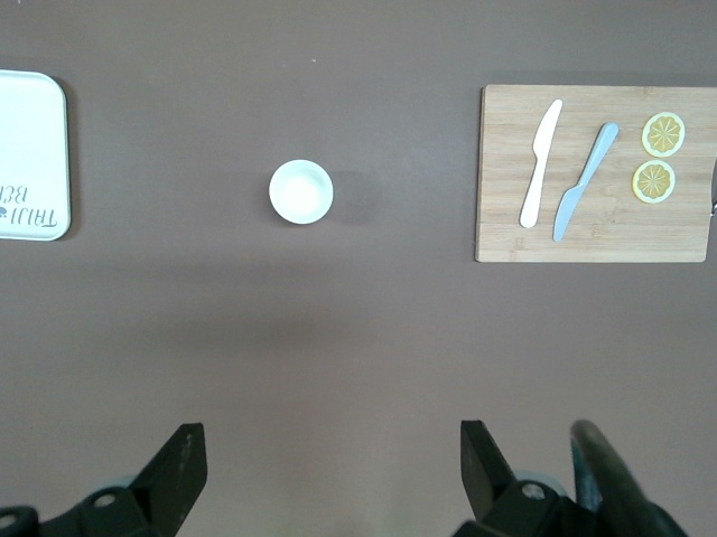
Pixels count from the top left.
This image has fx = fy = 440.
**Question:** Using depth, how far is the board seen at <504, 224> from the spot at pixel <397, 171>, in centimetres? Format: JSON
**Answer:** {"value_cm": 16.5}

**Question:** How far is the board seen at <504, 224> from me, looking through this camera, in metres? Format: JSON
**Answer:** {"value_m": 0.598}

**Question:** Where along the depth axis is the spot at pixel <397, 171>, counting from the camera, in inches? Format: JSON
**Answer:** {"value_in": 23.5}

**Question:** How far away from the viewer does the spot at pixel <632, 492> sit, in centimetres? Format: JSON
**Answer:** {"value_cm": 9.8}

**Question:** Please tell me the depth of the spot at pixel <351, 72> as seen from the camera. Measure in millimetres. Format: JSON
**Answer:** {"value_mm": 576}

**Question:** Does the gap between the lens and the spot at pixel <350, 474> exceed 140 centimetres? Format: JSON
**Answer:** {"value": false}

